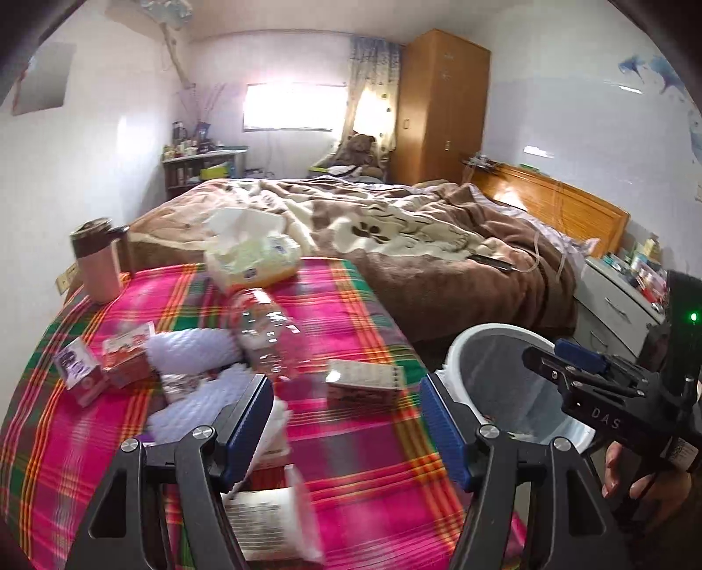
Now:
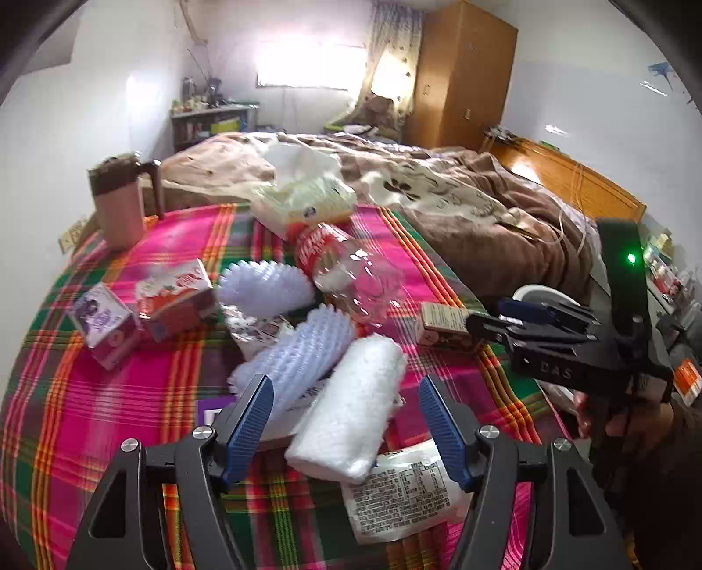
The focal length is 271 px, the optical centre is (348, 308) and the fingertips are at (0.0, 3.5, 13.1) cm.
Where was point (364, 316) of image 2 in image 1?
[275, 373]
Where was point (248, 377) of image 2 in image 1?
[159, 421]
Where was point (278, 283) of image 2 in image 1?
[194, 347]
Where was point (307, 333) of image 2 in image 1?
[213, 389]
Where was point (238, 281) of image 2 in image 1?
[152, 349]
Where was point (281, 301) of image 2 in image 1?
[196, 362]
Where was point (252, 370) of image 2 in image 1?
[162, 417]
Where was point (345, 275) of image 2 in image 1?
[258, 337]
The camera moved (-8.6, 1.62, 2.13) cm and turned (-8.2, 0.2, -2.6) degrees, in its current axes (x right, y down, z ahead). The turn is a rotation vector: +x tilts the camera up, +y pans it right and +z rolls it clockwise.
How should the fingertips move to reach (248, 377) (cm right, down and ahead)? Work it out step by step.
Same point in image 1: (159, 421)
Lens distortion: too large to triangulate
Estimated depth ≈ 13.7 cm
Right of the camera ≈ -5.4 cm
Down from the camera ≈ 3.8 cm
Offset = (right, down, depth) − fingertips = (-5.4, 3.8, 13.7) − (0.0, 3.5, 13.1) = (-5.4, 0.3, 0.6) cm
Between the fingers? no
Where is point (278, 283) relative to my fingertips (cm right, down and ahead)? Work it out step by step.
Same point in image 1: (194, 347)
Lens distortion: too large to triangulate
Estimated depth ≈ 18.9 cm
Right of the camera = (x − centre x) × depth ÷ focal length = (278 − 348) × 18.9 ÷ 271 = -4.9 cm
Down from the camera = (y − centre y) × depth ÷ focal length = (283 − 308) × 18.9 ÷ 271 = -1.7 cm
Offset = (right, down, depth) − fingertips = (-4.9, -1.7, 18.9) − (0.0, 3.5, 13.1) = (-4.9, -5.2, 5.8) cm
Between the fingers? no
